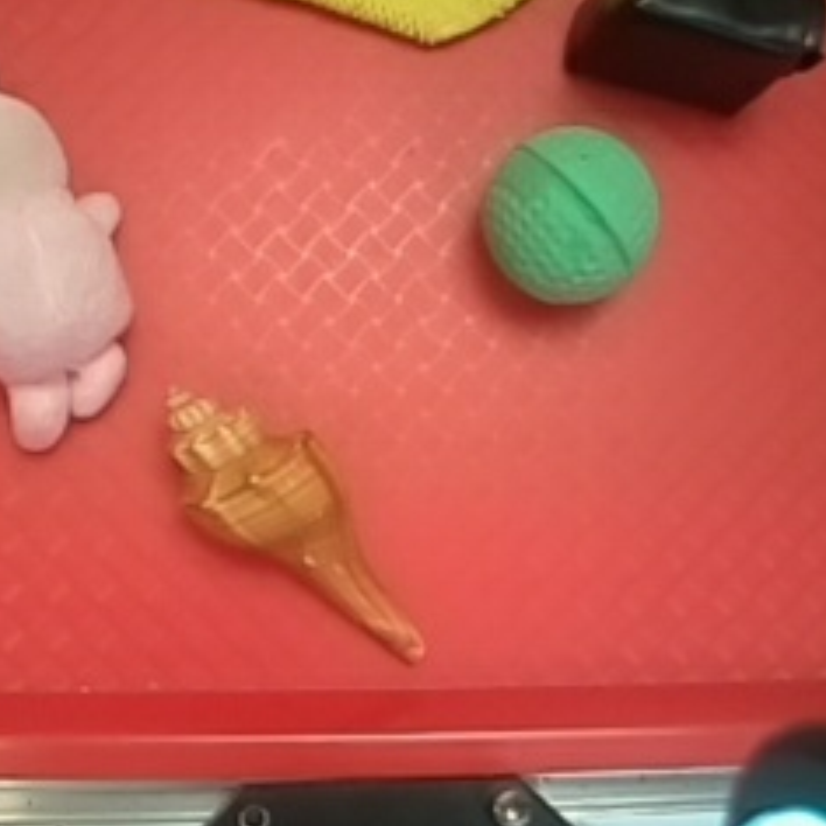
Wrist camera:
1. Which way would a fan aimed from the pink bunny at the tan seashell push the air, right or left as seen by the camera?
right
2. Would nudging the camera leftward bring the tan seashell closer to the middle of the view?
yes
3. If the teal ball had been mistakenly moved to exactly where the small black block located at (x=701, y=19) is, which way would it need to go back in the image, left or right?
left
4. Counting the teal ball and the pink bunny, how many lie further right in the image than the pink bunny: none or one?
one
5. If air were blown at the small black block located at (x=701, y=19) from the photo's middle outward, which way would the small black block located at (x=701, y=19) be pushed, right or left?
right
